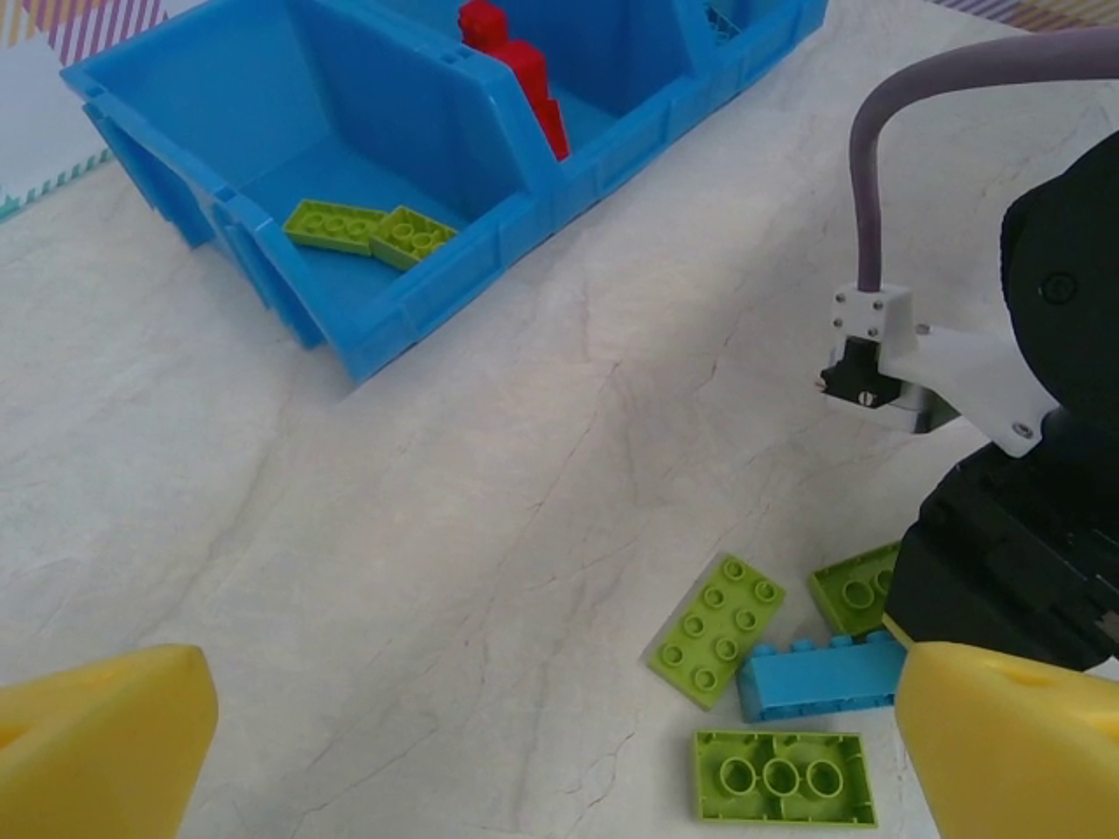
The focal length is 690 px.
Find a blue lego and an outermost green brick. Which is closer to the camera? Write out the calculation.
Blue lego: at (806, 680), depth ≈ 26.3 cm
Outermost green brick: at (701, 654), depth ≈ 29.1 cm
Depths: 26.3 < 29.1
Closer: blue lego
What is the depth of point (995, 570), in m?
0.205
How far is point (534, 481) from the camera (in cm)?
35.3
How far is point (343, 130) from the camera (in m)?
0.500
